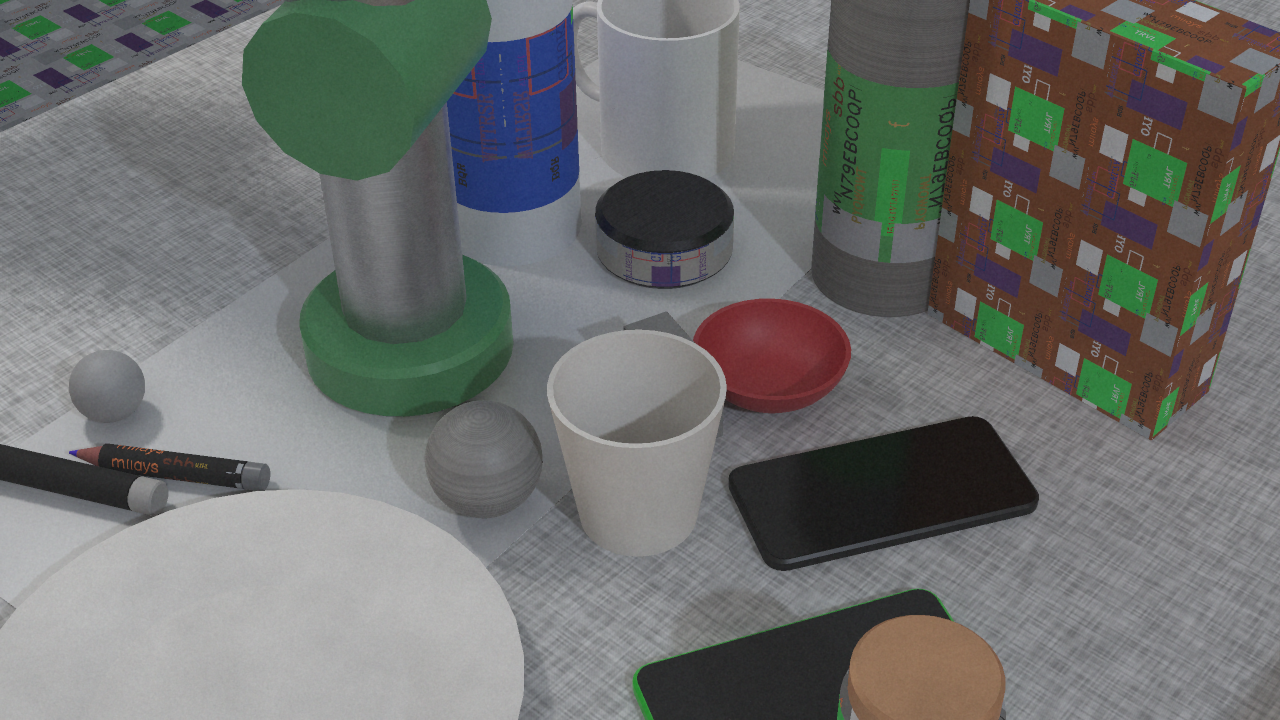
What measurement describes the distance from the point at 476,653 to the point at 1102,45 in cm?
41.4

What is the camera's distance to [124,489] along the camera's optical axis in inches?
32.06

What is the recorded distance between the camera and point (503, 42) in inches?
34.85

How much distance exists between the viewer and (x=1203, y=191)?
0.761 meters

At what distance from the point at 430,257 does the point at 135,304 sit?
0.225 m

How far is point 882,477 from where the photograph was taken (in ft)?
2.719

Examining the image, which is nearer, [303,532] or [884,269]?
[303,532]

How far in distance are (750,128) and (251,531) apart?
47.7 cm

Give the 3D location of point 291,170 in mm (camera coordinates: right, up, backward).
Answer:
(-234, 127, -1070)

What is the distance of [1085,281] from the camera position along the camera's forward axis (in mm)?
841

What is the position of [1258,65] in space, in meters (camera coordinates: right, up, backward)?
(0.285, 0.135, -0.733)

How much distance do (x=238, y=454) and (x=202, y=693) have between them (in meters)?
0.164

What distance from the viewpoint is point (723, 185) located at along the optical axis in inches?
41.34

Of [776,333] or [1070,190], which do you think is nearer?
[1070,190]

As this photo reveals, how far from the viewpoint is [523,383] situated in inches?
35.43

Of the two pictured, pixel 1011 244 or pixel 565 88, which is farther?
pixel 565 88

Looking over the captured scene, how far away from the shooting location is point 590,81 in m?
1.090
